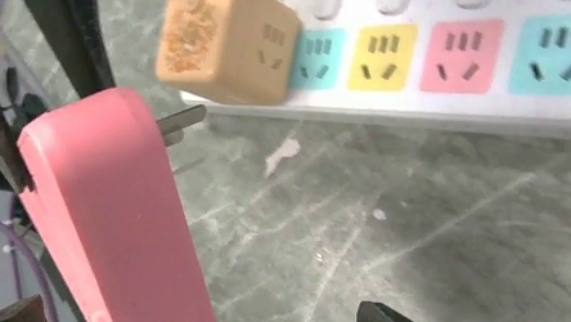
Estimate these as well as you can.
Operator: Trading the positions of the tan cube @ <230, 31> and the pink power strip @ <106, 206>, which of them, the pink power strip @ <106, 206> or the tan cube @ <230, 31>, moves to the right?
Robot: the pink power strip
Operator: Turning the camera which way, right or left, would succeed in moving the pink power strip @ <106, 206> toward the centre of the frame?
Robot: left
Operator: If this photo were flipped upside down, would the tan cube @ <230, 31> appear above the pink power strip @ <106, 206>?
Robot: no
